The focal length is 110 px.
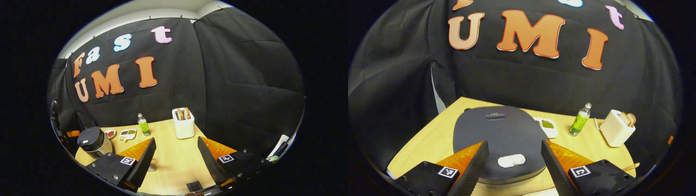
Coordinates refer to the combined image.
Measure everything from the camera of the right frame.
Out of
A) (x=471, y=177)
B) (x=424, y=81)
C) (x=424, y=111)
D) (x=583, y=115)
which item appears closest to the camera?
(x=471, y=177)

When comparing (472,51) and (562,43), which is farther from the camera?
(472,51)

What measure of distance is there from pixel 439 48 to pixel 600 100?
134.6 centimetres

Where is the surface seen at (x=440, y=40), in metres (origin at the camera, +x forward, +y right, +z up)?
(0.610, -0.643, 0.533)

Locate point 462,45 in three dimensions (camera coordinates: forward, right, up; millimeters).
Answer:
(609, -398, 406)

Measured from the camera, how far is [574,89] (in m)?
0.673

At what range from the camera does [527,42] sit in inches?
22.11

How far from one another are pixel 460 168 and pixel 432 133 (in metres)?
0.495

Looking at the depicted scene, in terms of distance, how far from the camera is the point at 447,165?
2.73 inches

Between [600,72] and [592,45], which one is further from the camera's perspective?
[600,72]

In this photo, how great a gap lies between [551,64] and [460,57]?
0.623 metres

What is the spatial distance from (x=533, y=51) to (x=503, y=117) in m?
0.483

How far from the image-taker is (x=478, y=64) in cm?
67.1

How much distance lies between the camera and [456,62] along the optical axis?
0.696 m

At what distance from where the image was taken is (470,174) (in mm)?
70

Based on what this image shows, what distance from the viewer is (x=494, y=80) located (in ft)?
2.324

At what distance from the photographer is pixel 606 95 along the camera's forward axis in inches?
26.00

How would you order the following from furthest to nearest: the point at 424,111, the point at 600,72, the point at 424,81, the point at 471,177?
the point at 424,111 → the point at 424,81 → the point at 600,72 → the point at 471,177

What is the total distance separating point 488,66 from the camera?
67.0 centimetres

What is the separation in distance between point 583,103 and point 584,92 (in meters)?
0.092

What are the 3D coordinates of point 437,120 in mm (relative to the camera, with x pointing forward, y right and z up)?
(477, -465, -146)

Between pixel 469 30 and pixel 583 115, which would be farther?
pixel 469 30

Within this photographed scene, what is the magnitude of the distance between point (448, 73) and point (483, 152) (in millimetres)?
964
